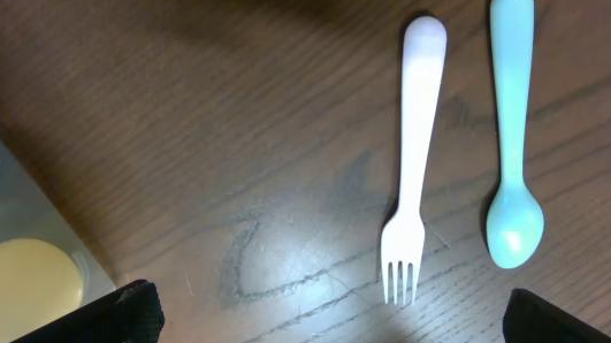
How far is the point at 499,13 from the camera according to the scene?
182mm

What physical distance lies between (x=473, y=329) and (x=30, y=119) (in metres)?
0.291

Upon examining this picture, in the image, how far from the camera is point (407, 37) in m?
0.189

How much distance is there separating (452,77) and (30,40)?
22.3 centimetres

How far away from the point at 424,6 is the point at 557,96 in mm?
89

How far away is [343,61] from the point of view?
19.8 cm

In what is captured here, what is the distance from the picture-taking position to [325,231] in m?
0.221

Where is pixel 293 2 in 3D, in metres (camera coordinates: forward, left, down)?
(0.192, 0.005, -0.086)

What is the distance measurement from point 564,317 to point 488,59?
0.158 metres

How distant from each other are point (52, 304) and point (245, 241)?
0.110 m

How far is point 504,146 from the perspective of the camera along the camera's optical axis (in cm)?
20.1

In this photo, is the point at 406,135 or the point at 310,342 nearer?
the point at 406,135

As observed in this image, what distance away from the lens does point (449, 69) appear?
0.643 ft

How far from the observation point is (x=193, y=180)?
0.217 m

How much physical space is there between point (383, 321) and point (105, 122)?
20.3 cm

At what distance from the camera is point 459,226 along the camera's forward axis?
0.710 ft

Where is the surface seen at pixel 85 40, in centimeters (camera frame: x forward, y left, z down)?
(20.1, 11.4, -6.8)

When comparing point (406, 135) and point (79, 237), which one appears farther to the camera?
point (79, 237)

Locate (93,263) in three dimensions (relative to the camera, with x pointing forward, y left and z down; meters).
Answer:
(0.229, 0.127, 0.055)

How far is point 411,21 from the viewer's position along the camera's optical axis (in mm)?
191

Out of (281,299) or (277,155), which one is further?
(281,299)
